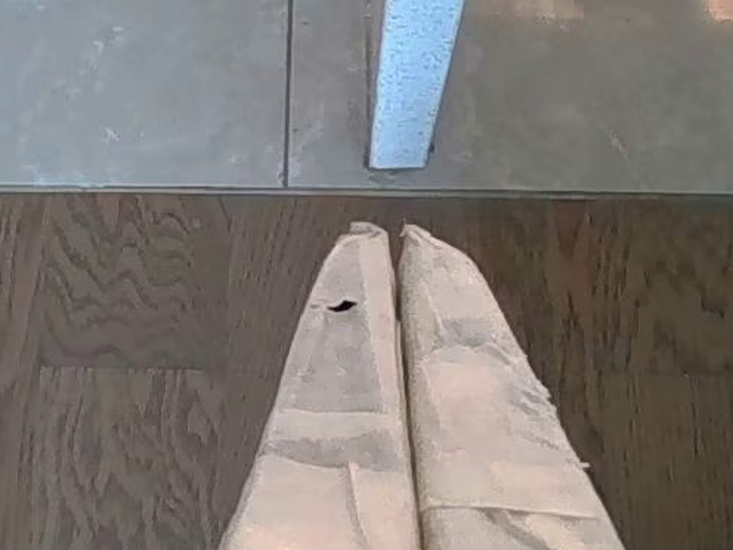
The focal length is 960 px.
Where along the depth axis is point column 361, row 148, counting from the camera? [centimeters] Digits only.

73.4

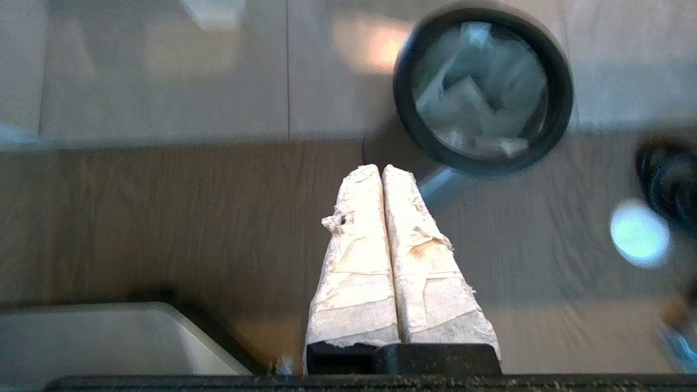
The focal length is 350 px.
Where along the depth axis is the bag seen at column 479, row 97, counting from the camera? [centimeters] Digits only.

52.0

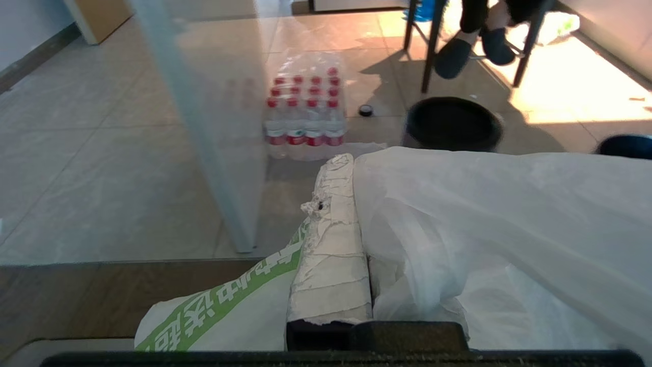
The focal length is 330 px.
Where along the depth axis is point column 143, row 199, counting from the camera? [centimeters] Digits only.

103.0

